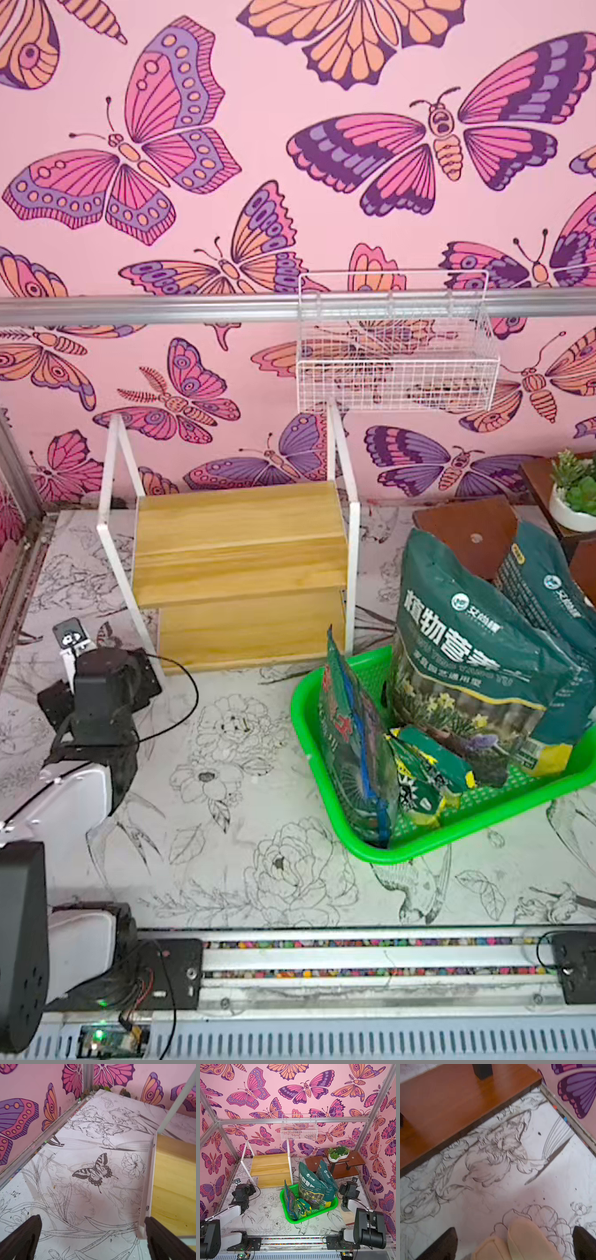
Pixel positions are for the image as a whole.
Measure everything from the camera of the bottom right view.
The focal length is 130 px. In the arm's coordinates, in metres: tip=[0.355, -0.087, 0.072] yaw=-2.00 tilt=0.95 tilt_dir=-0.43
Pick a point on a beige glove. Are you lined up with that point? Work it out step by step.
Beige glove: pixel (526, 1253)
Spot straight below the gripper: (516, 1235)
Error right in the image ≈ 0.010 m
Error up in the image ≈ -0.013 m
Image right, in the arm's axes = (cos(yaw), sin(yaw)) = (cos(-2.00), sin(-2.00)) = (-0.416, -0.909)
Image up, in the arm's axes = (-sin(yaw), cos(yaw)) = (0.909, -0.416)
Move = error right · image right + error up · image up = 0.010 · (-0.416, -0.909) + (-0.013) · (0.909, -0.416) = (-0.016, -0.004) m
Target = tip + move = (0.355, -0.087) + (-0.016, -0.004) = (0.339, -0.091) m
Distance to move = √((-0.016)² + (-0.004)²) = 0.016 m
Lined up (within 0.02 m)? 0.016 < 0.02, so yes
